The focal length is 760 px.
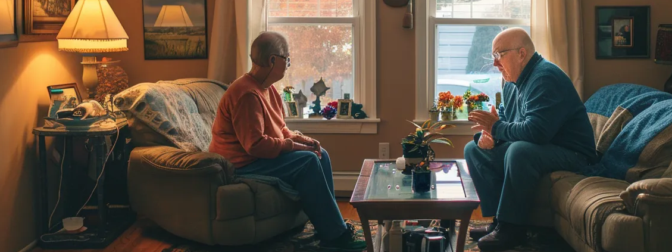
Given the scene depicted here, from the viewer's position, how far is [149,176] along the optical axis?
4.14 meters

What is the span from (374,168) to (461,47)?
5.56 feet

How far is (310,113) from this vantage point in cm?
543

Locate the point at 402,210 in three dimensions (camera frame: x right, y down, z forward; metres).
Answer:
(0.28, 0.35, 3.15)

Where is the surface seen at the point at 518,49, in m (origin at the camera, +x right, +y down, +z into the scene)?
(0.99, -0.42, 4.07)

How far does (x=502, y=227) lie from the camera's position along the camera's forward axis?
153 inches

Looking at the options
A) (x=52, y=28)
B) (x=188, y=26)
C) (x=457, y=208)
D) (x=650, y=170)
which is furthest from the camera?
(x=188, y=26)

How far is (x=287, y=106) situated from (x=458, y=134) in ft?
4.02

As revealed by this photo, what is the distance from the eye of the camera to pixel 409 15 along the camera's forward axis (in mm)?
5100

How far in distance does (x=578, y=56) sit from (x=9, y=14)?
3431mm

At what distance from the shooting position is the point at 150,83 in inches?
195

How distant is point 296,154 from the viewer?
404cm

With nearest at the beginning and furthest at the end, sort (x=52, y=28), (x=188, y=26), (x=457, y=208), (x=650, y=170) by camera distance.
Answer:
(x=457, y=208) → (x=650, y=170) → (x=52, y=28) → (x=188, y=26)

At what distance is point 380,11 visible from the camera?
17.0 feet

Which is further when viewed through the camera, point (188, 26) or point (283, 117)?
point (188, 26)

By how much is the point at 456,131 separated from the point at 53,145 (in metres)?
2.55

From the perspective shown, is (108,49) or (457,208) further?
(108,49)

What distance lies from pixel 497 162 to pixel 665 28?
162cm

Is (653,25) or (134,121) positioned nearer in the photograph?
(134,121)

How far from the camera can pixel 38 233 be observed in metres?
4.39

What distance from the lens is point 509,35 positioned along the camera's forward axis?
409 cm

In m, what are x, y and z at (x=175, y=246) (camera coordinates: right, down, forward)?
(-0.86, 0.65, 4.20)

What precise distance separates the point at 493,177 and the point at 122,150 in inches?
89.2
